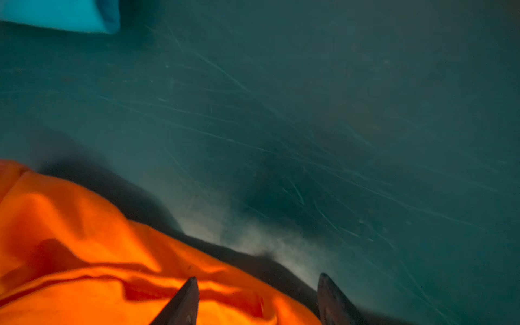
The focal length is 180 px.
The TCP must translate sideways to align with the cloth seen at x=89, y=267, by 3.9in to the left.
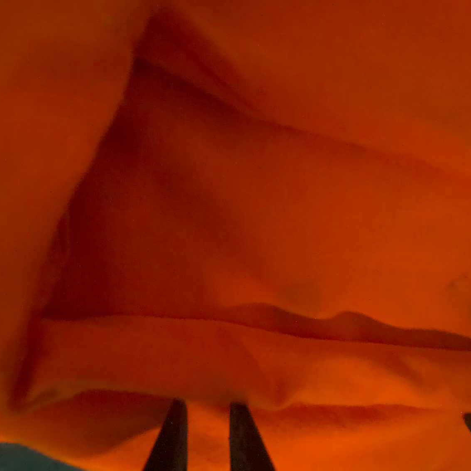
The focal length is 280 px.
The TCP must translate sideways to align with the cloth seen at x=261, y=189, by 0.6in to the right.
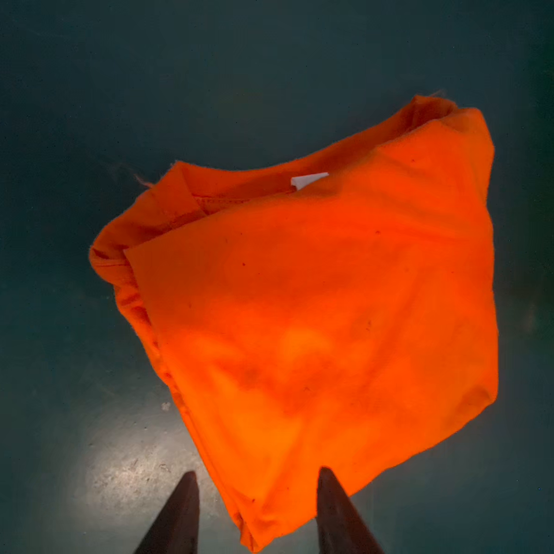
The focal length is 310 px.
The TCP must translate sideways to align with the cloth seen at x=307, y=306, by 1.2in to the right.
